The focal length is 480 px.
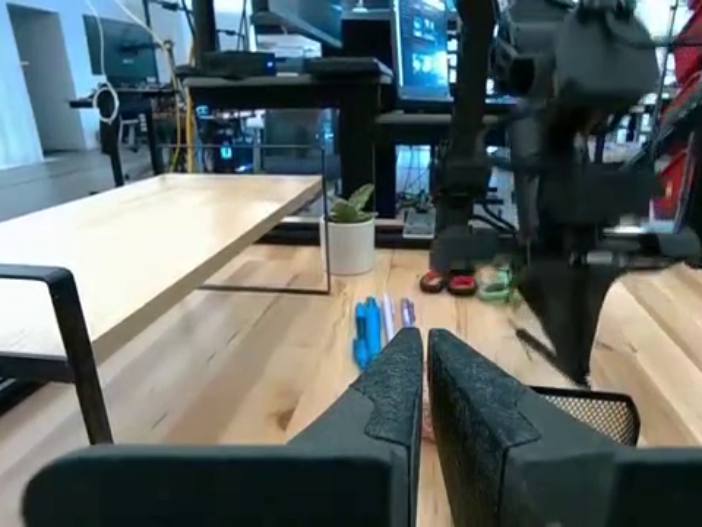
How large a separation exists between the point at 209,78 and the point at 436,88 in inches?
20.38

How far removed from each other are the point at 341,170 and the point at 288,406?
76.1cm

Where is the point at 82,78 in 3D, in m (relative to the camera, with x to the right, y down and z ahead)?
(-2.650, -1.835, 4.876)

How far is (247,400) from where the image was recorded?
0.399 metres

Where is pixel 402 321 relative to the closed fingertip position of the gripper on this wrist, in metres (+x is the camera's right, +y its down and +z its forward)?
(0.041, 0.044, 0.418)

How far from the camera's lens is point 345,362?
0.450 m

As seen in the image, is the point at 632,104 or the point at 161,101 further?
the point at 161,101

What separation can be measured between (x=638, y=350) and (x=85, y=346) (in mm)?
471

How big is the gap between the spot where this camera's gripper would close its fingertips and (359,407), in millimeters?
44

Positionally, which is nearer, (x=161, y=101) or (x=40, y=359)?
(x=40, y=359)

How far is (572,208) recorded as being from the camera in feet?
0.934

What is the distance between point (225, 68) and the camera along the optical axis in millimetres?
1081

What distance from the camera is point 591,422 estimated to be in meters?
0.292

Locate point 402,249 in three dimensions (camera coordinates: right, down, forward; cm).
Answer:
(8.5, -2.2, 76.4)

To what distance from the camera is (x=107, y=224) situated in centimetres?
36.4

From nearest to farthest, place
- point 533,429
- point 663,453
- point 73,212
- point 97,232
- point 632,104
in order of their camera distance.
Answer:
point 663,453, point 533,429, point 632,104, point 97,232, point 73,212

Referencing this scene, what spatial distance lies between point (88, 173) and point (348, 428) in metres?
5.283

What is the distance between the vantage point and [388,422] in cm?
6.3

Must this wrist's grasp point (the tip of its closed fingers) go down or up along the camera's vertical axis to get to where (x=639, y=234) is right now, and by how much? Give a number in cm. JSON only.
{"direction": "up", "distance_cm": 4.0}

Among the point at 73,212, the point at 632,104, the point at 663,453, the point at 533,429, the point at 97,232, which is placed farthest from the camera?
the point at 73,212

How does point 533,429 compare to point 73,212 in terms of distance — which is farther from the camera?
point 73,212

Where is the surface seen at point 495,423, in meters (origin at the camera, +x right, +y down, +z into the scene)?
(0.019, 0.022, 0.062)

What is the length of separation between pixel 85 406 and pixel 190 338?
345mm

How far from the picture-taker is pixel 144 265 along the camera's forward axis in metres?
0.277

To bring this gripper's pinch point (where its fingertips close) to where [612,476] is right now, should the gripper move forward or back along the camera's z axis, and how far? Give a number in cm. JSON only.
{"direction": "back", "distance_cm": 7.4}

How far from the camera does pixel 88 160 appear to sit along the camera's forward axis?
17.329ft

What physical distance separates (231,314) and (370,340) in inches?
7.28
